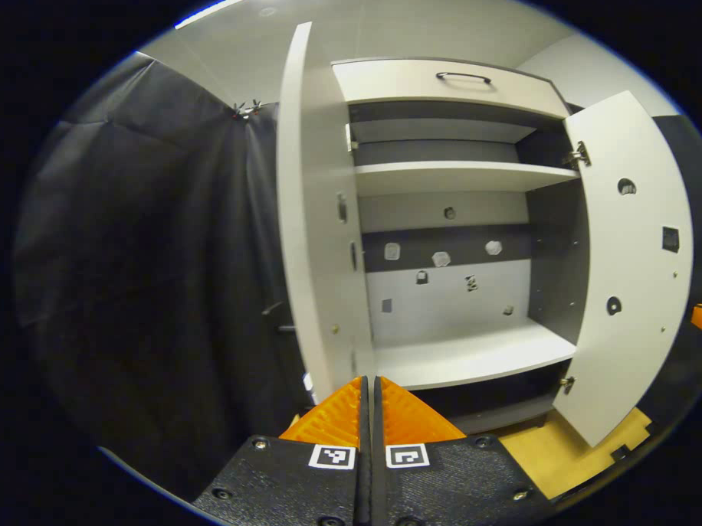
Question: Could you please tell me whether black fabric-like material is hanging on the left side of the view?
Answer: Yes, dark, wrinkled material hangs on the left side.

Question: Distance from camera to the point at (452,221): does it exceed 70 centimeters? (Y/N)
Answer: N

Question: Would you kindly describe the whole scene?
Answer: A pale cabinet stands with both of its doors swung open, showing mostly empty shelves and a drawer front above them. Small patches of various shapes are stuck to its back panel and right door. Dark sheeting hangs to the left, and a gripper with orange fingers points in from the bottom.

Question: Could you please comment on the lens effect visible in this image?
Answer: The image has strong fisheye distortion, with curved lines and black, rounded corners.

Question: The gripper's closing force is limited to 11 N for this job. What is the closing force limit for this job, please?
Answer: 11 N

